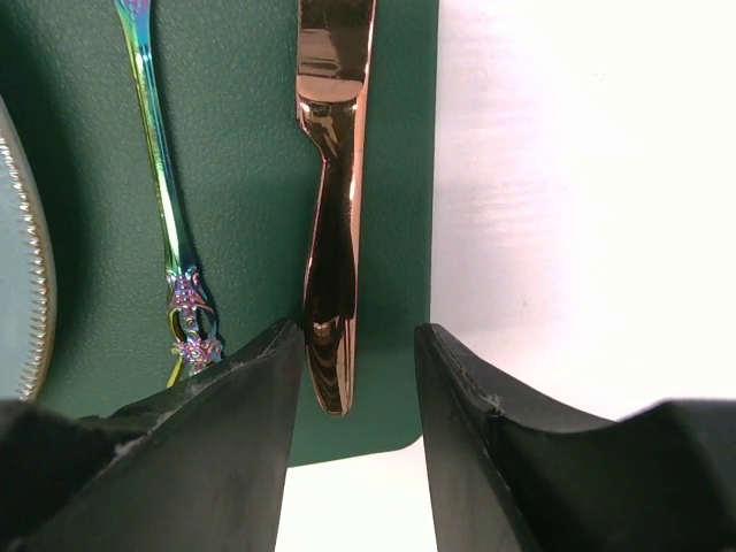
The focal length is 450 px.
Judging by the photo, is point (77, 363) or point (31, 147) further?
point (77, 363)

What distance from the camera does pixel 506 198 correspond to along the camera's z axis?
0.495 ft

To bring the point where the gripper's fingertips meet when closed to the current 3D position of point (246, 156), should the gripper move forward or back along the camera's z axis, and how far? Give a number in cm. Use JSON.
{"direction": "back", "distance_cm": 1.9}

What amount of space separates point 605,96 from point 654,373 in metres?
0.126

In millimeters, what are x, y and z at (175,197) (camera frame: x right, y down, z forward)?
(-54, -21, 128)

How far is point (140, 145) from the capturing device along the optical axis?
0.124m

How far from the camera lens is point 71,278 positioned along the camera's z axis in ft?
0.445

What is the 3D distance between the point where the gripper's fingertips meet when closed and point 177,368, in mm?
64

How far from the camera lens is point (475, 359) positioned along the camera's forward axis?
0.105 metres

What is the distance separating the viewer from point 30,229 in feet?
0.356

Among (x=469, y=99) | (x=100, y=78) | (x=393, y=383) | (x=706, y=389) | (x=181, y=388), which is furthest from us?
(x=706, y=389)

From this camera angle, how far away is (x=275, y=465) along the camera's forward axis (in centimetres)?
11.0

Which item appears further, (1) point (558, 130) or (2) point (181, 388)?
(1) point (558, 130)

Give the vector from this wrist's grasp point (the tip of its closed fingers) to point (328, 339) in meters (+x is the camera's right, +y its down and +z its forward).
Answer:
(-0.010, 0.005, 0.007)

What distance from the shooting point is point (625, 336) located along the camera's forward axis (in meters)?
0.186

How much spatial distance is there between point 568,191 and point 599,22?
0.051 m

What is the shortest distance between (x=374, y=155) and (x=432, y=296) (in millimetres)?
55

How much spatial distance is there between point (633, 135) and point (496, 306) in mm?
74

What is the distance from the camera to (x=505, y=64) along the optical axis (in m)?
0.133

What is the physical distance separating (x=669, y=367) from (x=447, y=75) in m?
0.163

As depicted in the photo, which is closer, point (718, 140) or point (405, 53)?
point (405, 53)

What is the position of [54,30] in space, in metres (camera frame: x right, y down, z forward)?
(-0.076, -0.060, 0.110)

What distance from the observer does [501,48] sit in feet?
0.430

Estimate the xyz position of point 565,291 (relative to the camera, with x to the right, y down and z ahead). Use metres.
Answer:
(0.076, 0.007, 0.171)

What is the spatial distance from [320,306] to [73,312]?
7.7 cm

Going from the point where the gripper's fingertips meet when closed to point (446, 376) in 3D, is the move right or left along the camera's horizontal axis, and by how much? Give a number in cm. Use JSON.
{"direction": "right", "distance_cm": 2.0}

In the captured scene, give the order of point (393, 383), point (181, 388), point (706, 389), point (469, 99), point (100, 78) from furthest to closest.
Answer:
point (706, 389)
point (393, 383)
point (469, 99)
point (100, 78)
point (181, 388)
